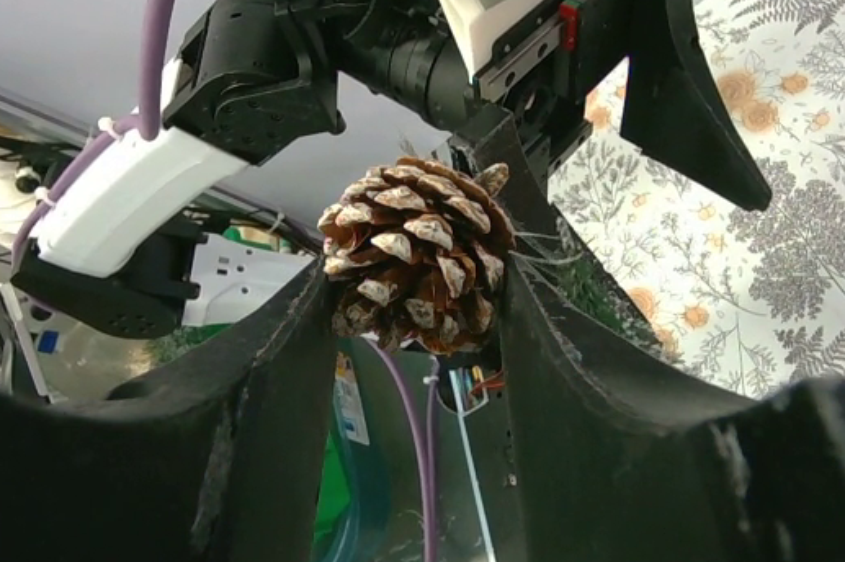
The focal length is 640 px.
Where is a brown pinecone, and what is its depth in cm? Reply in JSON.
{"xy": [419, 234], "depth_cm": 13.1}
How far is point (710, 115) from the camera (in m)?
0.275
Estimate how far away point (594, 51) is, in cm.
26.4
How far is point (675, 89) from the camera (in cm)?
27.9
